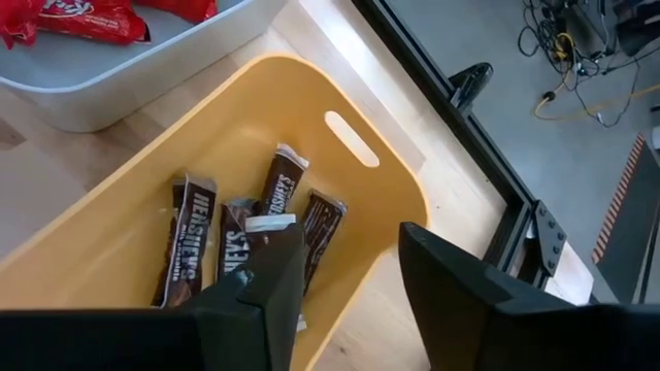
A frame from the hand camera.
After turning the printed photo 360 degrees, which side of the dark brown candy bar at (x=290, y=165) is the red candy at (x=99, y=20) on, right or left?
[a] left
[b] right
[a] left
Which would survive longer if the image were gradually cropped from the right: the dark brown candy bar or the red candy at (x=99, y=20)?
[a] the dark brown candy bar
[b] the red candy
[b] the red candy
